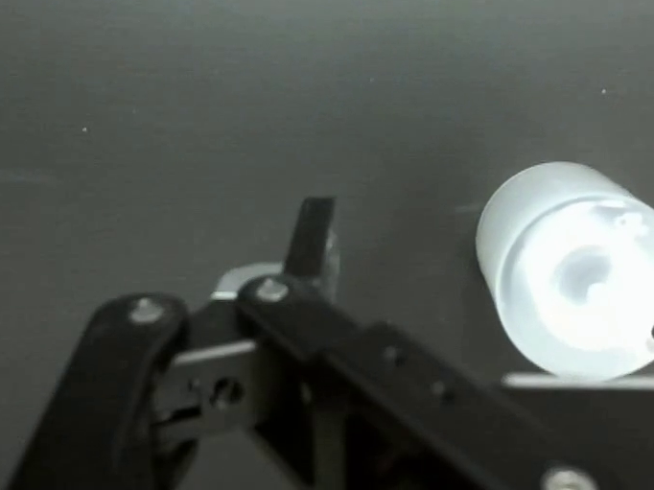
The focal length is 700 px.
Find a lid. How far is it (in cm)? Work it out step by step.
Pixel: (550, 220)
Edge pixels: (483, 211), (653, 327)
Apparent span = sqrt((653 - 483)**2 + (327 - 211)**2) = 206 px
Real span ~ 6.7 cm
Depth = focal length * real span / apparent span = 700 * 6.7 / 206 = 22.8 cm
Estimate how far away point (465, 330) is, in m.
0.268
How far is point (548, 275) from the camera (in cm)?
21.1
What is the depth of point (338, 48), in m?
0.248
